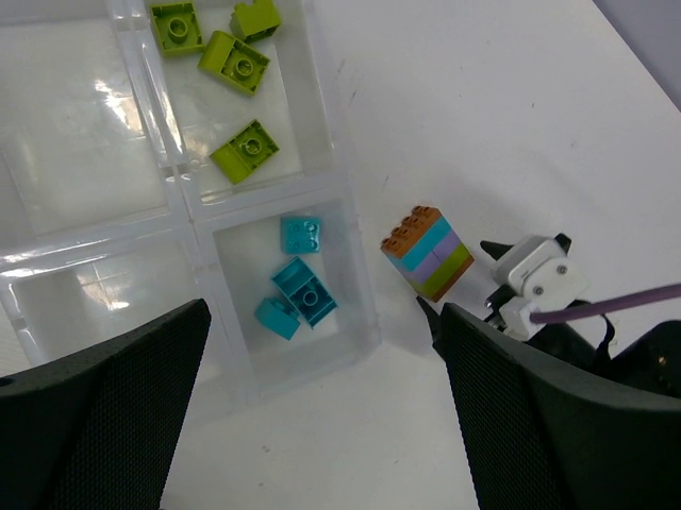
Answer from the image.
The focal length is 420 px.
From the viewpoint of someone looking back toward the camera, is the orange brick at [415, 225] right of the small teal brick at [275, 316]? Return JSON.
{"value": "no"}
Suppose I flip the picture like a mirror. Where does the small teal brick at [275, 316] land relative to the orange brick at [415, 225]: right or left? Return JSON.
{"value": "right"}
